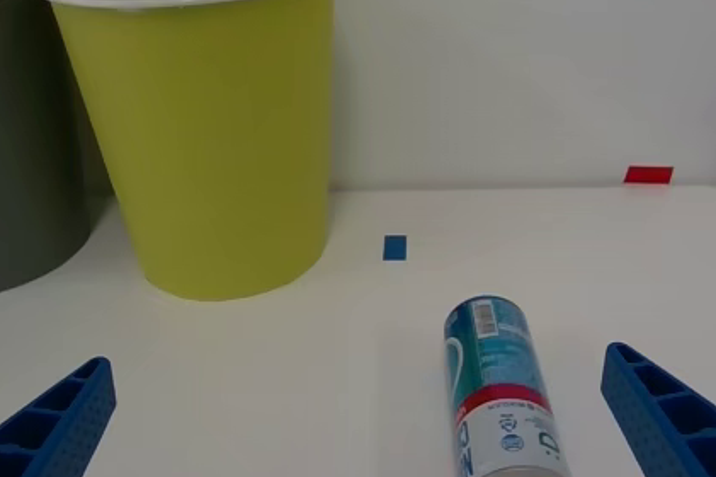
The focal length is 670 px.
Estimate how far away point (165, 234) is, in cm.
47.7
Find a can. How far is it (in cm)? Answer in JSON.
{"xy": [511, 465], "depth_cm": 30.0}
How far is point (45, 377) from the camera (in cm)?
43.3
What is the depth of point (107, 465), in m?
0.367
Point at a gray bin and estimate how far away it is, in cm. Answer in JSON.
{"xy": [17, 166], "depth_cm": 48.6}
